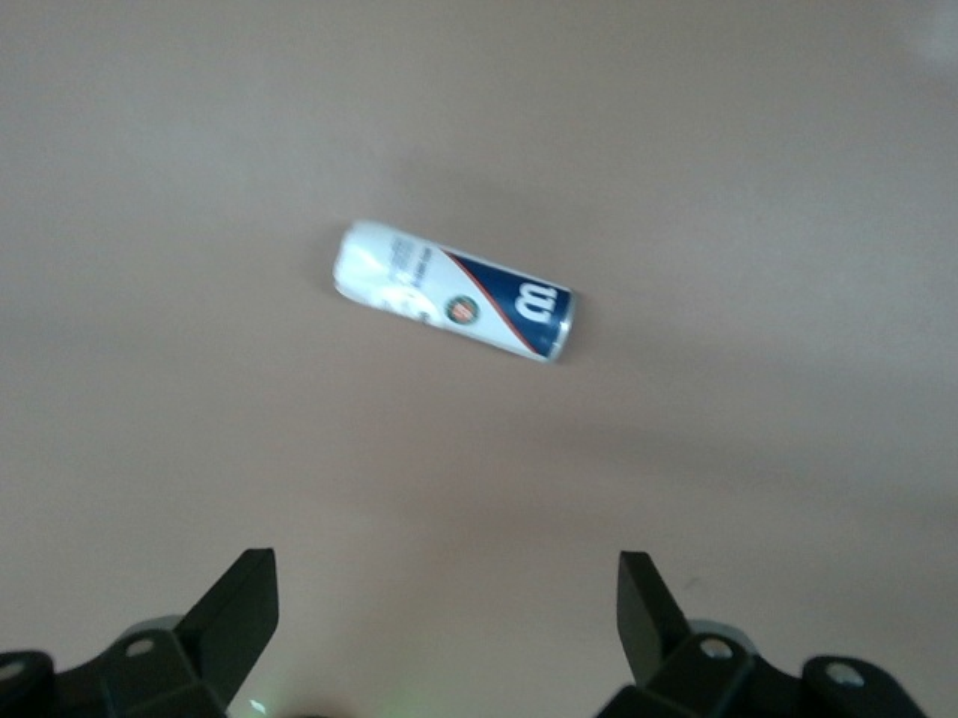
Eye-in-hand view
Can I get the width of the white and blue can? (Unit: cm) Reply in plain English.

The white and blue can measures 6.8 cm across.

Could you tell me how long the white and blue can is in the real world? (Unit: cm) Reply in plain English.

Along its longest axis, the white and blue can measures 21.2 cm.

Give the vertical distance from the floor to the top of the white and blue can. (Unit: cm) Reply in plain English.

Measured up from the floor, the highest point of the white and blue can is at 7.9 cm.

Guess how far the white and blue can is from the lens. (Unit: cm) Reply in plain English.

The white and blue can sits 50.6 cm from the camera.

